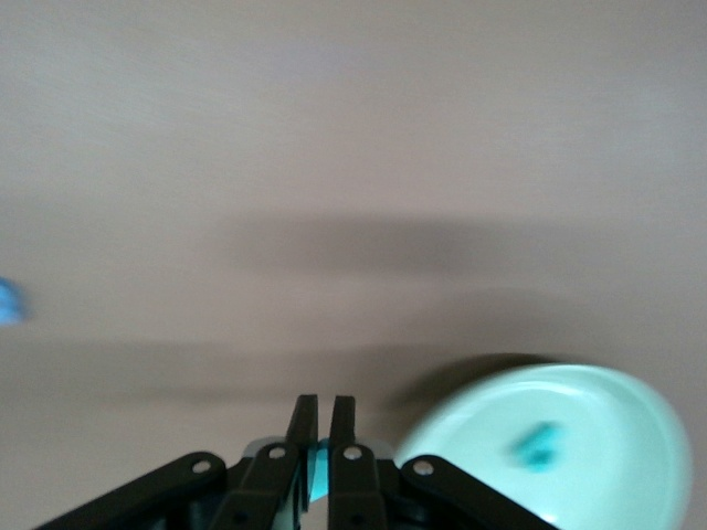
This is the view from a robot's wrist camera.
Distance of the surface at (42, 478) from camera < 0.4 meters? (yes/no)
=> yes
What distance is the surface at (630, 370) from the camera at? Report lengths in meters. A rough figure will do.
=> around 0.28 meters
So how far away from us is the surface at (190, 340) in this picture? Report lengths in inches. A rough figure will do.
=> around 9 inches
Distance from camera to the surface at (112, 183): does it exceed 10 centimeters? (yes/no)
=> yes
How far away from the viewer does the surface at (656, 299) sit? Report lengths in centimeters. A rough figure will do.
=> around 27 centimeters
